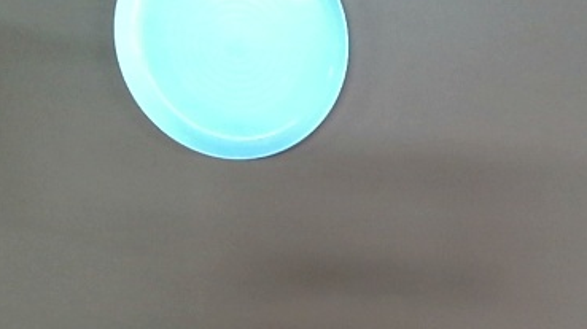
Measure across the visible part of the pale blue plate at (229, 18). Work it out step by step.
Physical size ≈ 18.6 cm
Edge pixels: (115, 37), (347, 37)
Size in pixels = 347 − 115 = 232 px
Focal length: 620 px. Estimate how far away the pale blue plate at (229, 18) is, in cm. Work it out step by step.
Depth = focal length × physical size ÷ size in pixels = 620 × 18.6 ÷ 232 = 49.7 cm
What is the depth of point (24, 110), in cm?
51.8
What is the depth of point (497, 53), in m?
0.517
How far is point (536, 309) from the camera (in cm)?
59.7
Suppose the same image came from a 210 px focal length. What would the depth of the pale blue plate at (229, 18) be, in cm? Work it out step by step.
Depth = focal length × physical size ÷ size in pixels = 210 × 18.6 ÷ 232 = 16.8 cm
